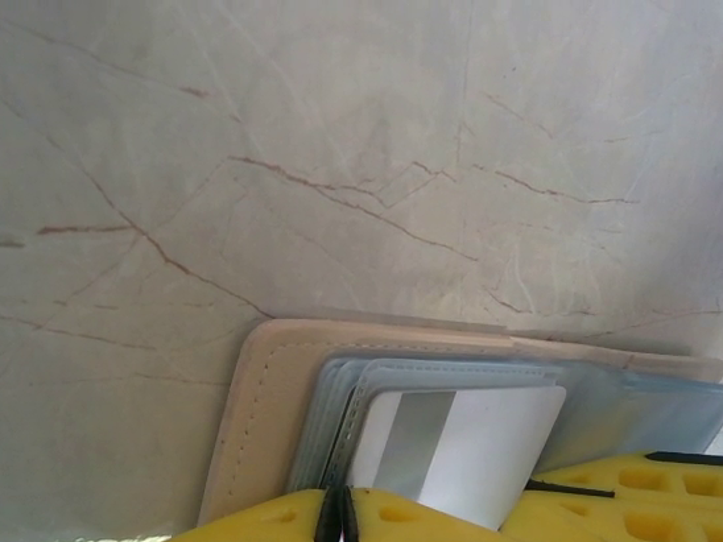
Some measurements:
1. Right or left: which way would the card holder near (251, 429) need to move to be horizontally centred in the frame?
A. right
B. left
A. right
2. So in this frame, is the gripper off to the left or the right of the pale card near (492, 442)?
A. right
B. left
B. left
